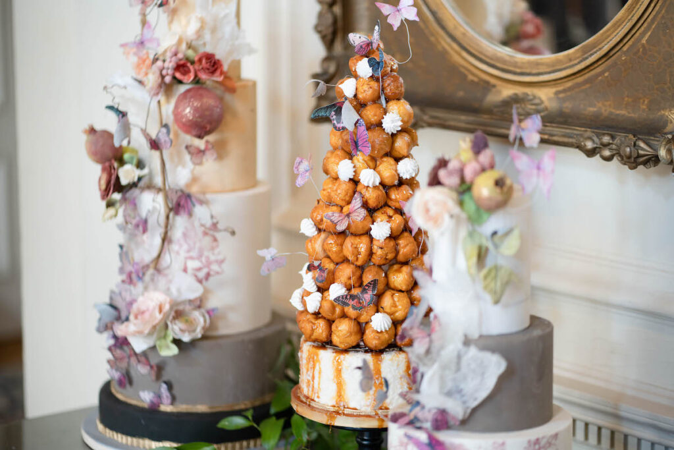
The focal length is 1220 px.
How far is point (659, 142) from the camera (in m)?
1.574
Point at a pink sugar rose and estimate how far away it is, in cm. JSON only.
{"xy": [145, 315], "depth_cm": 177.1}
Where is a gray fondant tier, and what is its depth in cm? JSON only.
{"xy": [216, 369], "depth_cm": 183.1}
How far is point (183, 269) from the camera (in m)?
1.812
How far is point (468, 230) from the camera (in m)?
1.395
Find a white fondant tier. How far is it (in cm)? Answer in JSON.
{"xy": [240, 262], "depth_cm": 184.0}
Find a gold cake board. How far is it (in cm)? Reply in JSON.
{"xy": [337, 414], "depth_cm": 155.0}
